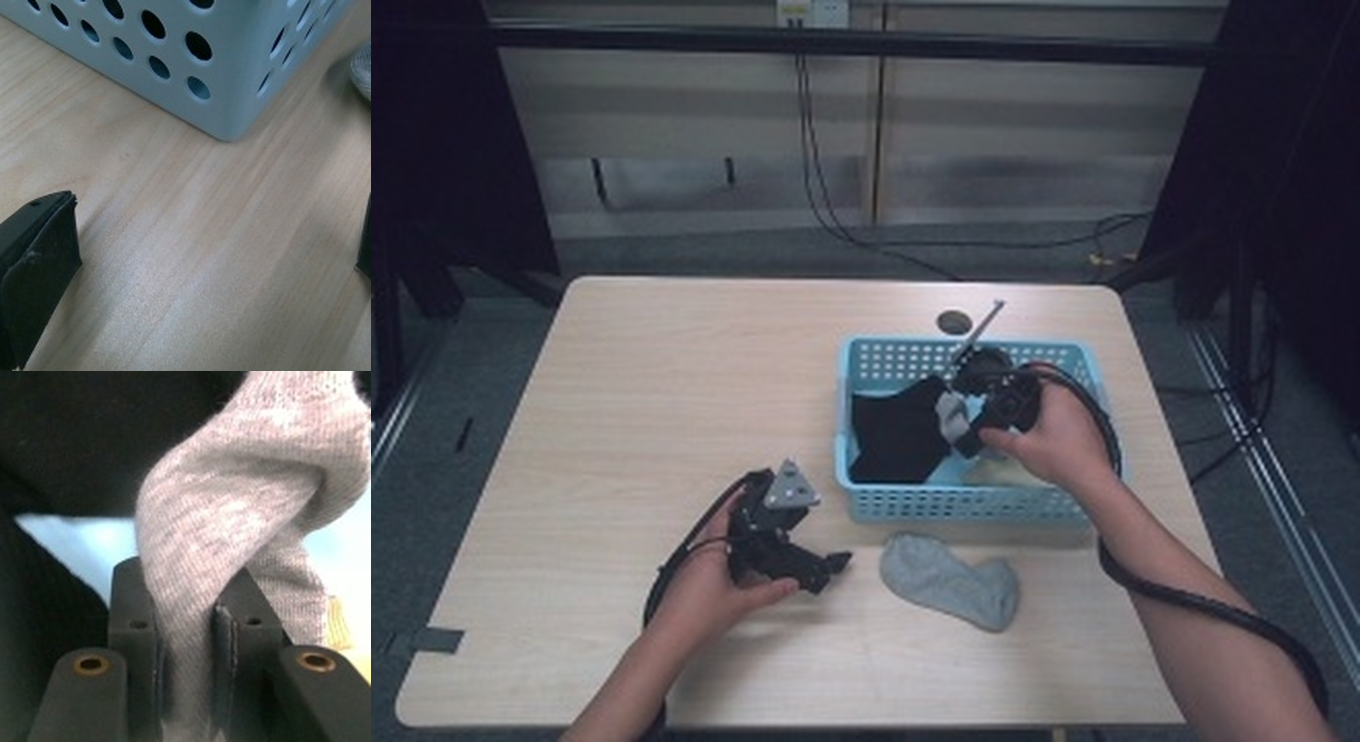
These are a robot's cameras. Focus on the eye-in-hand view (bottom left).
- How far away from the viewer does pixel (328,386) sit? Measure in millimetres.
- 87 millimetres
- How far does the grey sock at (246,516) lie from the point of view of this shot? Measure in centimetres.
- 9.3 centimetres
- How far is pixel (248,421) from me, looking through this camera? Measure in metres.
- 0.092 metres
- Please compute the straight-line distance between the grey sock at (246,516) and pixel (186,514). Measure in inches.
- 0.5 inches
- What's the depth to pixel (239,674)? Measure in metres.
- 0.079 metres
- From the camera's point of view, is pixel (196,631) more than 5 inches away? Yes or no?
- no
